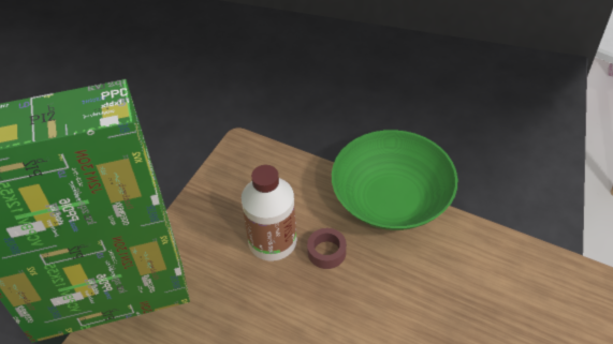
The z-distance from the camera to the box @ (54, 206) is 26.1 in.
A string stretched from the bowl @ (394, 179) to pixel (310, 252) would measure 6.5 in.
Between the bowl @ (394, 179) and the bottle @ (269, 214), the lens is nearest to the bottle.
